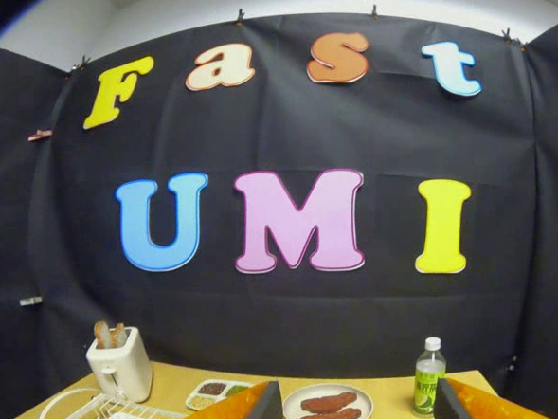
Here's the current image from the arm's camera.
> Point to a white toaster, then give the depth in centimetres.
(121, 363), 56.5 centimeters
